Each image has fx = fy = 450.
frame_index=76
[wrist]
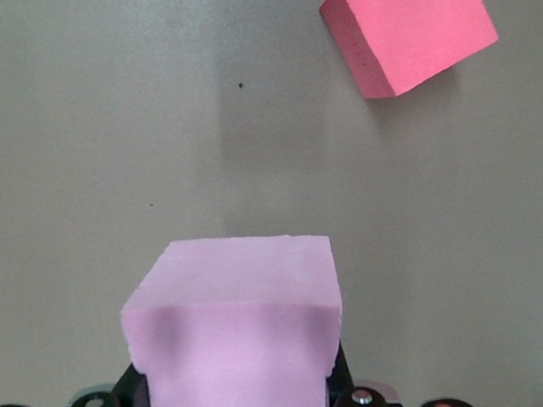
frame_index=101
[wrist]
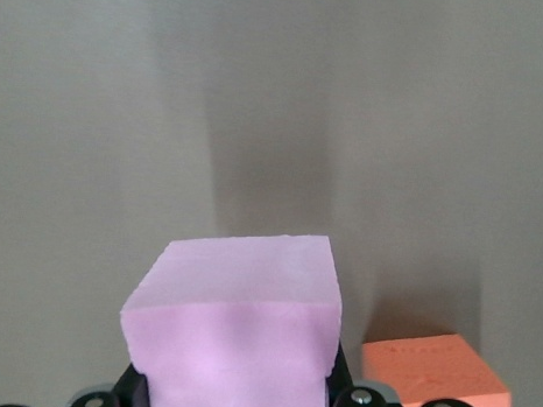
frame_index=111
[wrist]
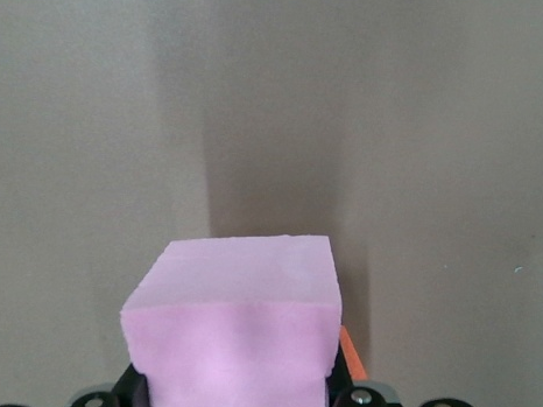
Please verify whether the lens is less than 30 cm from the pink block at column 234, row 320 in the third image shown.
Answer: Yes.
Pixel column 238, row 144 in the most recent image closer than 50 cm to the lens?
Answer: Yes.
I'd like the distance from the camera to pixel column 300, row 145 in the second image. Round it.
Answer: 24 cm.
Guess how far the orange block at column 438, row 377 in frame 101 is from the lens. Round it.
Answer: 23 cm.
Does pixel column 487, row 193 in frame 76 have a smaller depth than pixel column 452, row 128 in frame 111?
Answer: No.
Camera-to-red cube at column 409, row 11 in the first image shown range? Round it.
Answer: 21 cm.
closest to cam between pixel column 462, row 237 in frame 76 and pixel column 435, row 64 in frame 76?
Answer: Pixel column 435, row 64 in frame 76.
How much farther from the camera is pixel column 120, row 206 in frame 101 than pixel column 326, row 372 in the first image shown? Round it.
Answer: 12 cm.
